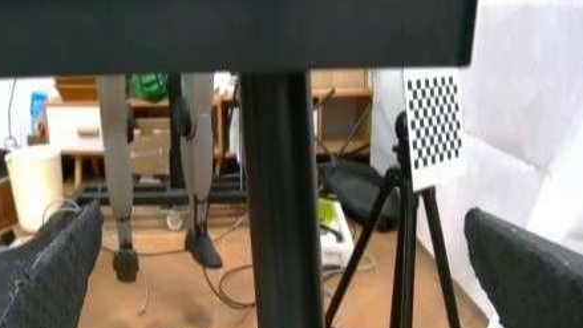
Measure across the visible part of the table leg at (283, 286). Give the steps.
True size ~ 4.4 cm
Edge pixels: (256, 289), (321, 284)
Size in pixels = sqrt((321 - 256)**2 + (289 - 284)**2) = 65 px
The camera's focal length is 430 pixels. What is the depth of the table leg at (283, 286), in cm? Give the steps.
Distance = focal length * true size / size in pixels = 430 * 4.4 / 65 = 29.1 cm
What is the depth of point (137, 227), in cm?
201.7
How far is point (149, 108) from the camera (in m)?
2.262
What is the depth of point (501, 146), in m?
1.176
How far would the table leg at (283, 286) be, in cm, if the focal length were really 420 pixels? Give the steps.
Distance = focal length * true size / size in pixels = 420 * 4.4 / 65 = 28.4 cm
